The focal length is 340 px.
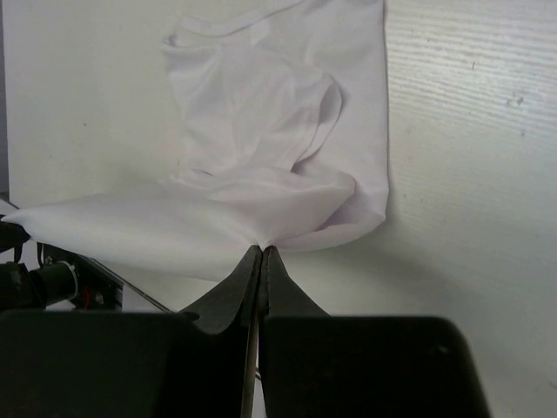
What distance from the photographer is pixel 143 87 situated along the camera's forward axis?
42.5 centimetres

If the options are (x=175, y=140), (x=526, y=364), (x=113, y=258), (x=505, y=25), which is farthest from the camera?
(x=175, y=140)

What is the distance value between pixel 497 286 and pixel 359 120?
0.562 feet

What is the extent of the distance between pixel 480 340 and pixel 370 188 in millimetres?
152

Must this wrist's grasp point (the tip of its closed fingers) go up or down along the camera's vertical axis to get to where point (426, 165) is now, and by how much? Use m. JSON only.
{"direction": "up", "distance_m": 0.055}

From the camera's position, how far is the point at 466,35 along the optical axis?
0.243 m

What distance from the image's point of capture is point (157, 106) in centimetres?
41.7

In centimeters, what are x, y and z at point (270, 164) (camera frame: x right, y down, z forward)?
(-0.8, -4.9, 33.4)

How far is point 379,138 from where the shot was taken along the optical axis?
0.943 feet

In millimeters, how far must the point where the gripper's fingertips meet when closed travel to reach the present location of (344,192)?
149

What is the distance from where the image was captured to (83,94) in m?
0.493

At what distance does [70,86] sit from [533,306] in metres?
0.621

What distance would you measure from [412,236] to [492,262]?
2.41 inches

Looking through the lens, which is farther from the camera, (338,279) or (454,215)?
(338,279)

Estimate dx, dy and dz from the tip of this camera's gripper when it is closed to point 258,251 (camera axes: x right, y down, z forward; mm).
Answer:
(-2, -2, -17)

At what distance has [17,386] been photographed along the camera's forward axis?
3.0 centimetres

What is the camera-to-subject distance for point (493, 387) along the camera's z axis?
27.3 cm

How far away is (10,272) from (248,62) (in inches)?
17.22

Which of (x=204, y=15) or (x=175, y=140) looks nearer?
(x=204, y=15)

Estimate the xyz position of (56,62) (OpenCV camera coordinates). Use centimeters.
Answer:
(-34.1, -23.3, 51.6)

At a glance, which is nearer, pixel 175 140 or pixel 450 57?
pixel 450 57

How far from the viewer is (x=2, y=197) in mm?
682

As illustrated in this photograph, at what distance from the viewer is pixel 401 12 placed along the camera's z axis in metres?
0.262

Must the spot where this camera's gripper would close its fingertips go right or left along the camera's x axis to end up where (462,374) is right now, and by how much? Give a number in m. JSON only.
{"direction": "right", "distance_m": 0.023}

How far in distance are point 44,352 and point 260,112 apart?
332mm

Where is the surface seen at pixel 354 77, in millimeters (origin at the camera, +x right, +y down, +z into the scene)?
(65, -116, 290)

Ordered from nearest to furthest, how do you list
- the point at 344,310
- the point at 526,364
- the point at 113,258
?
the point at 113,258 → the point at 526,364 → the point at 344,310
